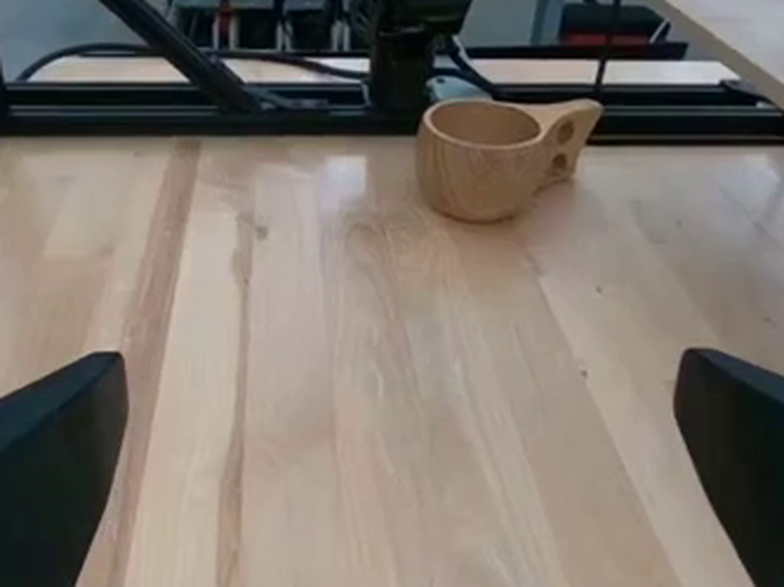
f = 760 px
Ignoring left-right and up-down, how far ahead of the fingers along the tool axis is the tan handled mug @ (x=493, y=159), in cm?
The tan handled mug @ (x=493, y=159): 41.3 centimeters.

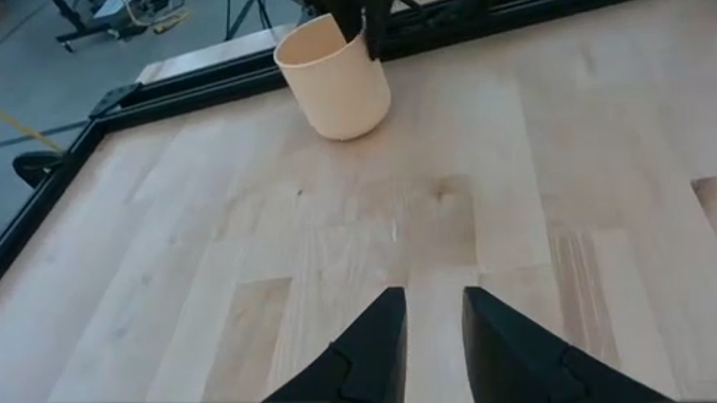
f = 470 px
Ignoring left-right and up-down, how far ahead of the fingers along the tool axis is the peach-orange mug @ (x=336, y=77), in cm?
The peach-orange mug @ (x=336, y=77): 31.5 centimeters.

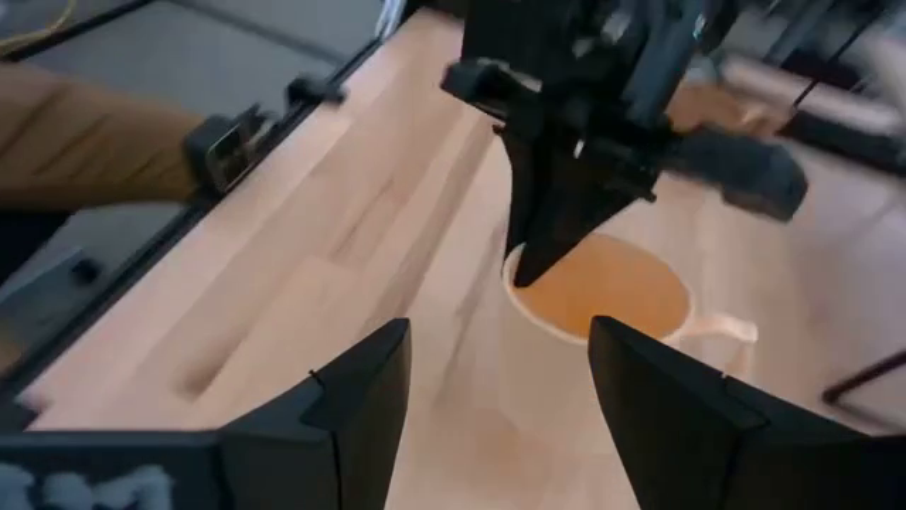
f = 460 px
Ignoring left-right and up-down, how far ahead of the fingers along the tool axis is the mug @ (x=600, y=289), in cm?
The mug @ (x=600, y=289): 13.1 centimeters.

